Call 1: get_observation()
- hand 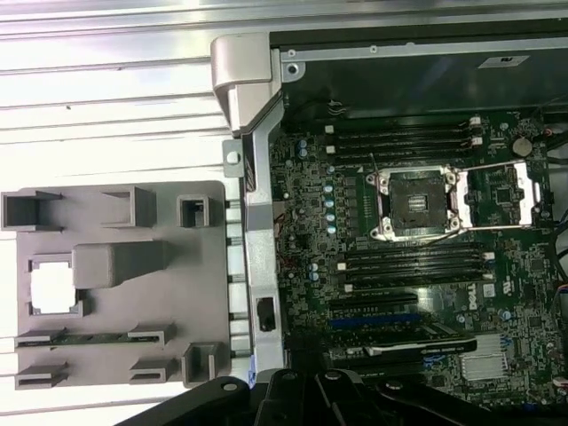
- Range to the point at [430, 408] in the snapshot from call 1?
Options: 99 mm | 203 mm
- 99 mm
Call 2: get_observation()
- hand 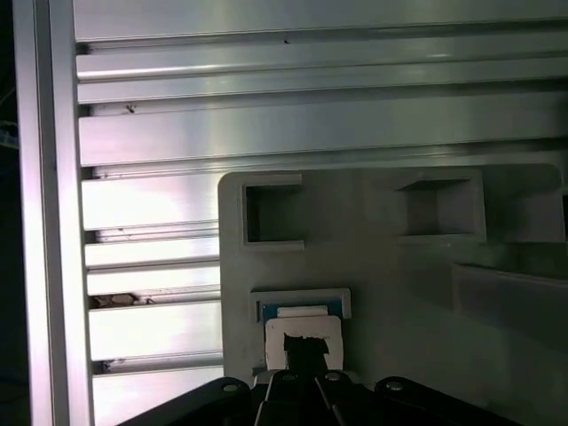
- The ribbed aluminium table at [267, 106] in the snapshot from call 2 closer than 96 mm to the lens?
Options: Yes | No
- No
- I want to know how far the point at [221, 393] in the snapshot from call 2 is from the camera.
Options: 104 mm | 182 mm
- 104 mm
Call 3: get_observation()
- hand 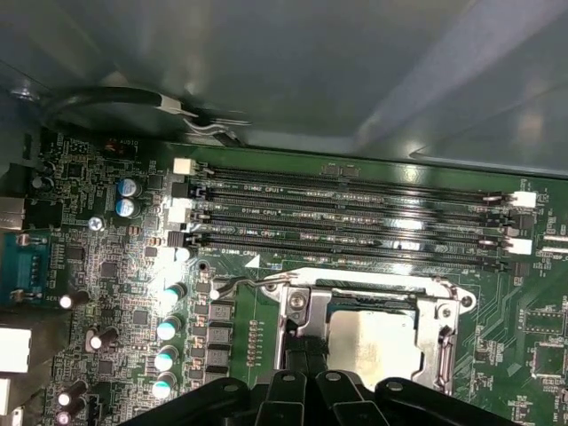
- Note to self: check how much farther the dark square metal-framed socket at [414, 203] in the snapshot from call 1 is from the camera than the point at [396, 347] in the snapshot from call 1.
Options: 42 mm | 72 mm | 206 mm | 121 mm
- 72 mm
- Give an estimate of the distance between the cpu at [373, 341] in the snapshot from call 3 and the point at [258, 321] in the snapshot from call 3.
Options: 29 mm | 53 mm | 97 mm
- 53 mm
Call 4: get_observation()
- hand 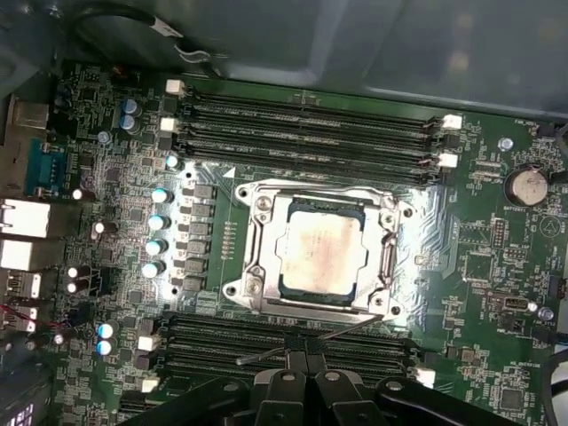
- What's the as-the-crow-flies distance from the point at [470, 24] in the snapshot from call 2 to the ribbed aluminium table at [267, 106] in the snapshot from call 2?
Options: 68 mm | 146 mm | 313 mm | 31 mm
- 146 mm
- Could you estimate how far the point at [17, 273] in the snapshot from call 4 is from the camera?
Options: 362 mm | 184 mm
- 184 mm
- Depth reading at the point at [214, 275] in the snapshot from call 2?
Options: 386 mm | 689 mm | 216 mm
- 216 mm
